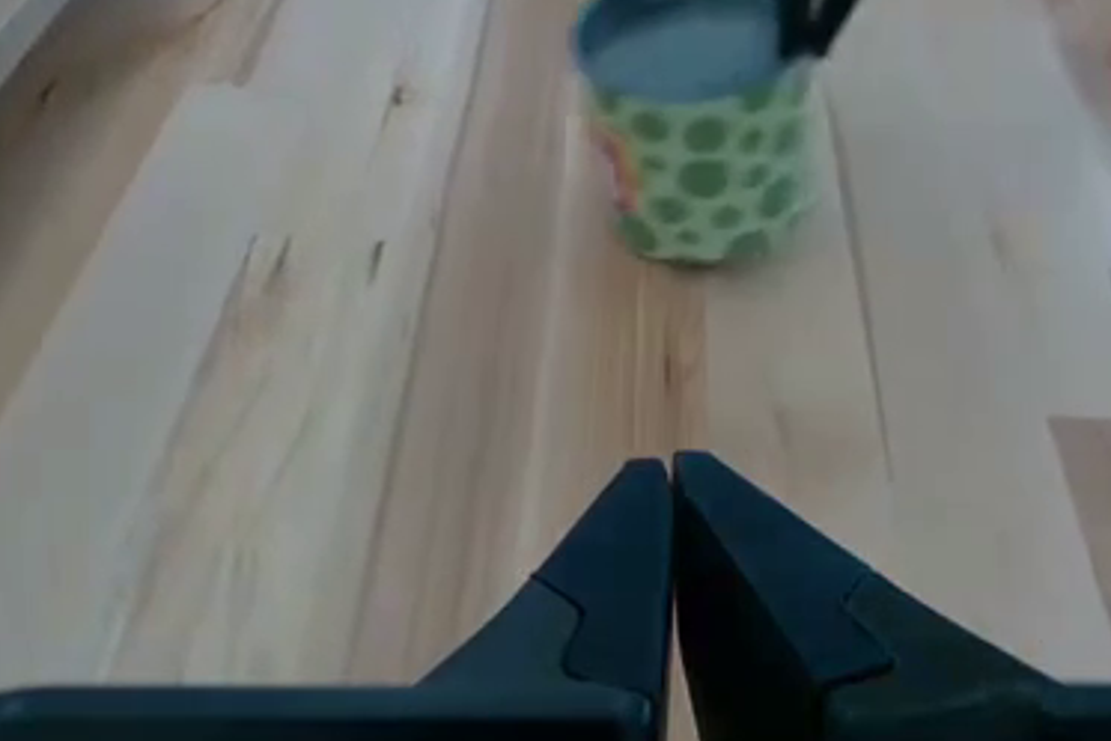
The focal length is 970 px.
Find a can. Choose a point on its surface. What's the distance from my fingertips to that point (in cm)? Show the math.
Where the fingertips would meet: at (665, 496), depth ≈ 11.0 cm
Can: at (695, 96), depth ≈ 23.6 cm
Forward = object depth − fingertip depth = 23.6 − 11.0 = 12.6 cm
Right of the fingertips ≈ 1.9 cm
Down from the fingertips ≈ -7.5 cm
Total distance = √(forward² + right² + down²) = √(12.6² + 1.9² + (-7.5)²) = 14.8 cm
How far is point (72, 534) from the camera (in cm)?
21.2
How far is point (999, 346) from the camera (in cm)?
25.8
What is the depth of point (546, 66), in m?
0.34
